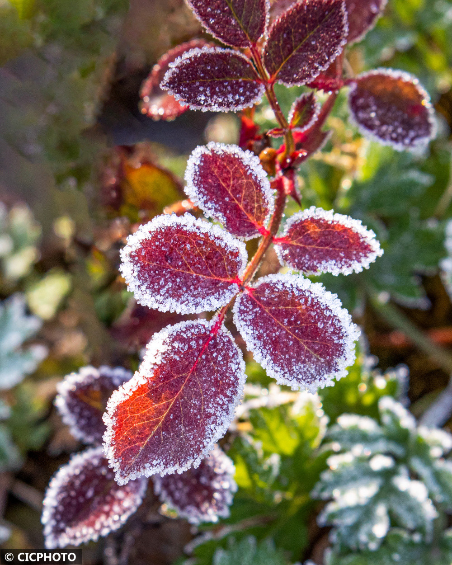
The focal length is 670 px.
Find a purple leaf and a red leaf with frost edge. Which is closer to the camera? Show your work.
Purple leaf: at (87, 501), depth ≈ 12.9 cm
Red leaf with frost edge: at (175, 401), depth ≈ 10.0 cm
Depths: 10.0 < 12.9
Closer to the camera: red leaf with frost edge
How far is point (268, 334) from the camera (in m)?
0.10
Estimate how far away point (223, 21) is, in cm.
10.5
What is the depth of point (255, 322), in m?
0.10
